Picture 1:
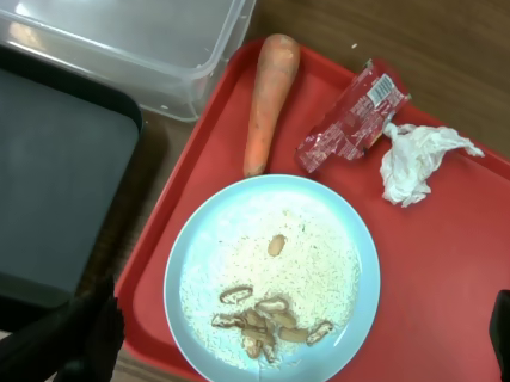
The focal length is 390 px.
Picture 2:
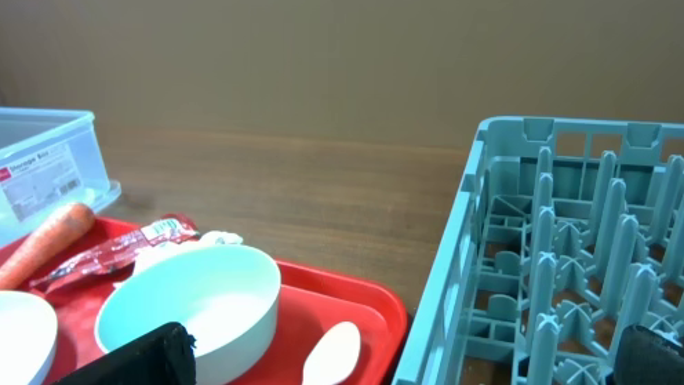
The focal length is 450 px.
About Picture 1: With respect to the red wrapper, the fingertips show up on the left side of the frame.
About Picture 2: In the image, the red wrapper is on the left.
